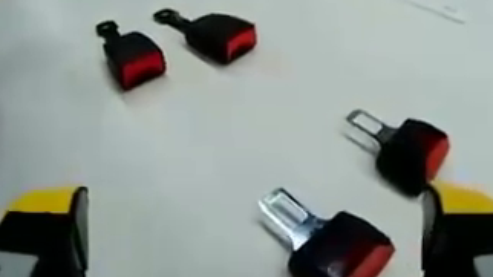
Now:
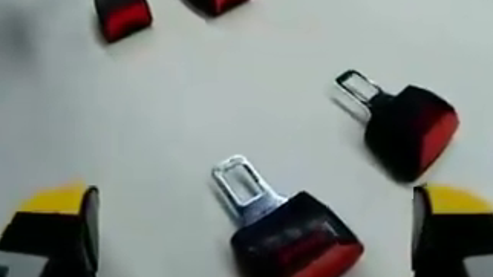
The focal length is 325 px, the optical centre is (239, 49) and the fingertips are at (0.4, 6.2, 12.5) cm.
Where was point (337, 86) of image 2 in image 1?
[347, 124]
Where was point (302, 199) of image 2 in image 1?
[342, 217]
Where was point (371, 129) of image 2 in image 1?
[381, 158]
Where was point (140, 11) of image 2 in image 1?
[154, 60]
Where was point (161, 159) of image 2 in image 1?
[203, 197]
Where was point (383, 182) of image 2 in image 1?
[396, 200]
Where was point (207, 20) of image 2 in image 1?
[217, 68]
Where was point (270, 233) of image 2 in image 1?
[319, 248]
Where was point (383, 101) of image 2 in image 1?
[388, 134]
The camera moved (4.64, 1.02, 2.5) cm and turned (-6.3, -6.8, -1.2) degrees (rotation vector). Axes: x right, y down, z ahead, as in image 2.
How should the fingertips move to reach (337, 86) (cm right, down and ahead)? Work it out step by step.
Same point in image 1: (347, 124)
Lens distortion: small
Without the rotation = (347, 124) rotated by (6.3, 6.8, 1.2) degrees = (388, 92)
Disparity in x = 388 - 337 = 51 px
Pixels from centre = 388 - 239 = 149 px
Depth = (focal length · move right - pixels from centre · move ahead) / disparity = (325 · 4.64 - 149 · 2.5) / 51 = (1508 - 372.5) / 51 = 1135.5 / 51 = 22.3 cm
Right of the camera ≈ 7.0 cm
Down from the camera ≈ 2.6 cm
Offset = (right, down, depth) - fingertips = (7.0, 2.6, 22.3) - (0.4, 6.2, 12.5) = (6.6, -3.6, 9.8) cm
Would closing now pinch that exact spot? no
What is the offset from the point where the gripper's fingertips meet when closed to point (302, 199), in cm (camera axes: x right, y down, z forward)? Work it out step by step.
Same point in image 1: (342, 217)
Lens distortion: too large to triangulate
Estimated depth ≈ 13.4 cm
Right of the camera ≈ 2.8 cm
Down from the camera ≈ 6.8 cm
Offset = (right, down, depth) - fingertips = (2.8, 6.8, 13.4) - (0.4, 6.2, 12.5) = (2.4, 0.6, 0.9) cm
Would closing now pinch that exact spot? maybe
